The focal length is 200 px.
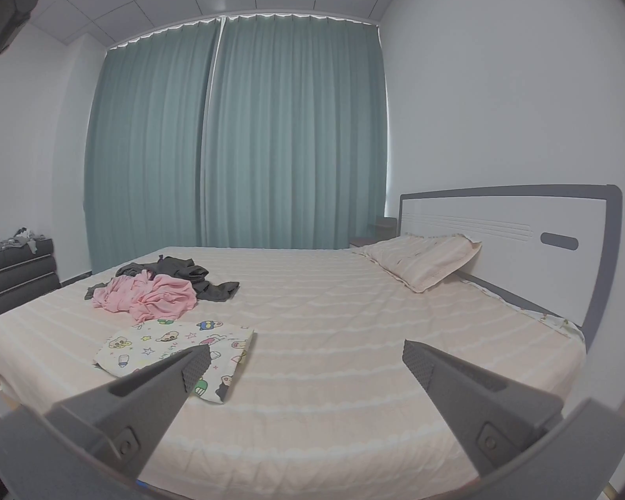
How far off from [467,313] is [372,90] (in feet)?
6.826

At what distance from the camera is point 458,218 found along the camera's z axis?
95.6 cm

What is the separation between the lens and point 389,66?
1.507 meters

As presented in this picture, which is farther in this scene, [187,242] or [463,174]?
[187,242]

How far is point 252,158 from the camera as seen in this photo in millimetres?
1672

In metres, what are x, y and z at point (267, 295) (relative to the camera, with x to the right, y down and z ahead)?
(-0.161, 0.163, 0.714)

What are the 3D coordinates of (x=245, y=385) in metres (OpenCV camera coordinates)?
(-0.118, 0.247, 0.317)

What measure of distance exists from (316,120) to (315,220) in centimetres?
93.4

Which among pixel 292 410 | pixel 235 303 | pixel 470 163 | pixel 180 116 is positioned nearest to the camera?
pixel 292 410

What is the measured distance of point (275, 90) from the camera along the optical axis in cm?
155.7

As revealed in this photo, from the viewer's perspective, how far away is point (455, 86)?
0.822 metres

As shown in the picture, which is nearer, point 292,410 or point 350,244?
point 292,410

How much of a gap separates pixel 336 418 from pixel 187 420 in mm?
233

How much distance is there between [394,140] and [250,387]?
2.009m

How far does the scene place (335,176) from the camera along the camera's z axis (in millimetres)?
1803

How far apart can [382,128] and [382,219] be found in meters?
0.900

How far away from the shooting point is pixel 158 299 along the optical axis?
0.518 metres

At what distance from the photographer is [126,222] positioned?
159.9 centimetres

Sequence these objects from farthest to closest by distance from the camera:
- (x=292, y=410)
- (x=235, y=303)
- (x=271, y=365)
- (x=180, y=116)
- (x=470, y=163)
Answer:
(x=180, y=116) > (x=470, y=163) > (x=235, y=303) > (x=271, y=365) > (x=292, y=410)

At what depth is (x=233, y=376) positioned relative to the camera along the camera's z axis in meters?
0.335

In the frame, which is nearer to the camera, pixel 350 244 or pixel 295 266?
pixel 295 266

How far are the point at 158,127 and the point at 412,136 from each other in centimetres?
229.9

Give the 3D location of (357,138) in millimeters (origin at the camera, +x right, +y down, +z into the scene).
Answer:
(435, -1047, 1753)
